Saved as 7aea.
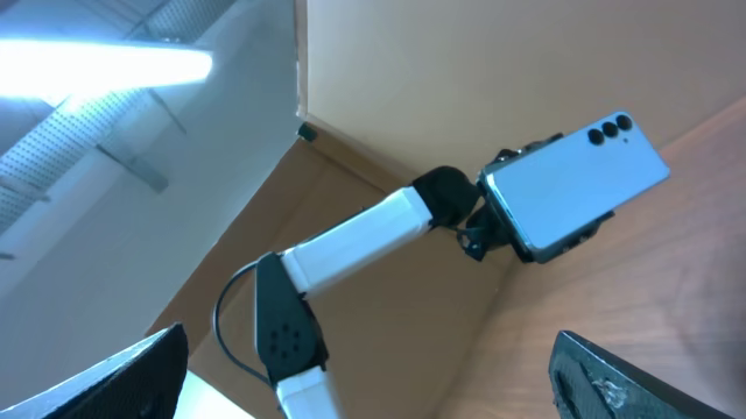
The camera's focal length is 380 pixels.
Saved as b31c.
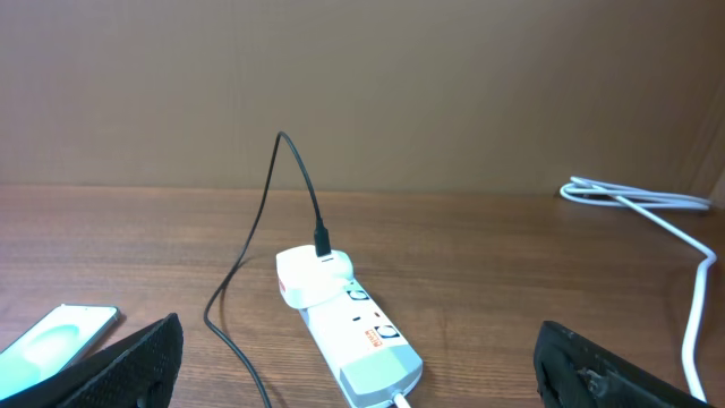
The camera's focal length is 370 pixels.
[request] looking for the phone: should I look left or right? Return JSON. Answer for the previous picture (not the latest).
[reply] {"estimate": "right"}
